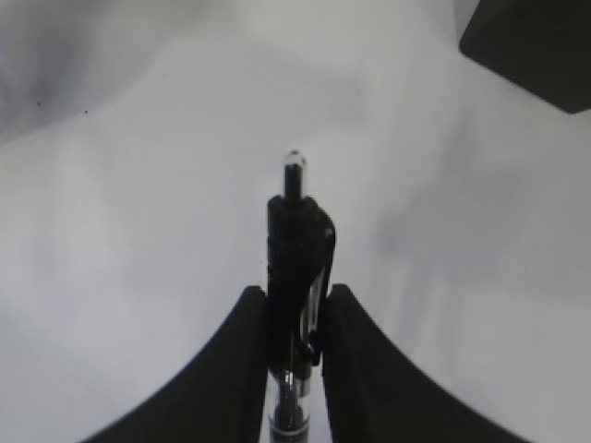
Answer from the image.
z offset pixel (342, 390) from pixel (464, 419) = 1.1 inches.
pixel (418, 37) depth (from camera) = 9.3 inches.
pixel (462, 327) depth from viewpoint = 9.4 inches.
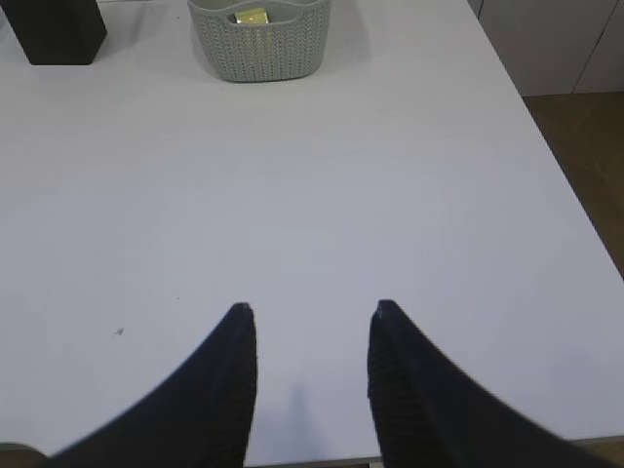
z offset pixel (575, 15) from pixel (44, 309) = 41.3 inches.
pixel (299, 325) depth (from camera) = 14.0 inches.
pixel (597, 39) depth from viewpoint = 58.4 inches.
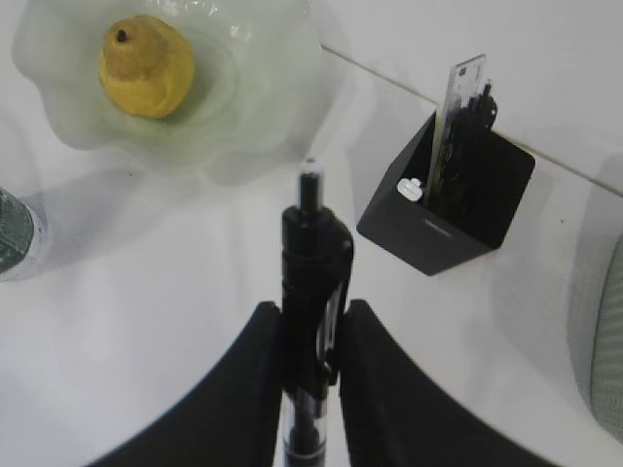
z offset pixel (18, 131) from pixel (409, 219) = 2.2 inches.
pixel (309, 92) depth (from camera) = 16.6 inches.
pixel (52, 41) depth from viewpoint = 13.9 inches.
